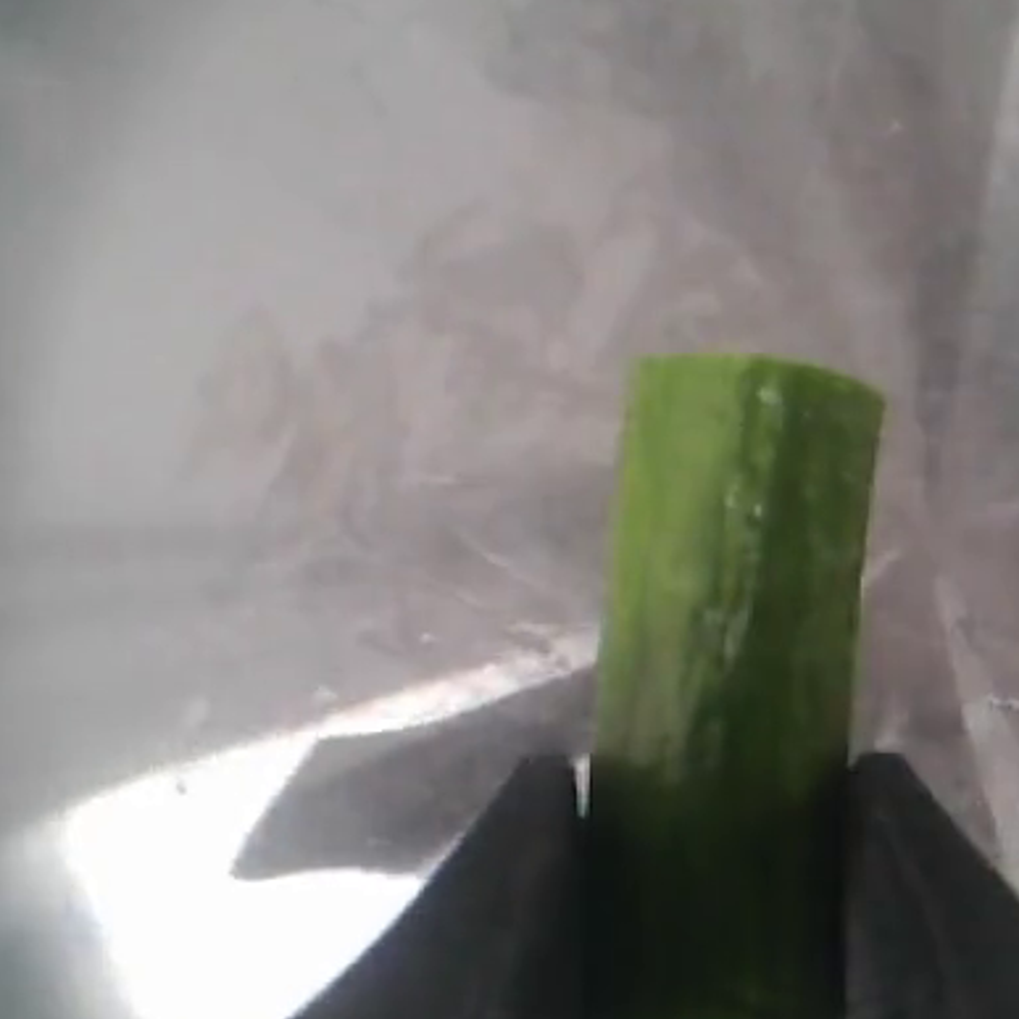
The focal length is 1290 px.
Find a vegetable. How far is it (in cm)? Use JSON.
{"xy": [730, 672], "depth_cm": 10.7}
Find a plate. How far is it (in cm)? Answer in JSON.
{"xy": [254, 327], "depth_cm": 15.6}
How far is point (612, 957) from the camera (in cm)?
10.7
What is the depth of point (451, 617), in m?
0.154
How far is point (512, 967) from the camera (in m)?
0.083
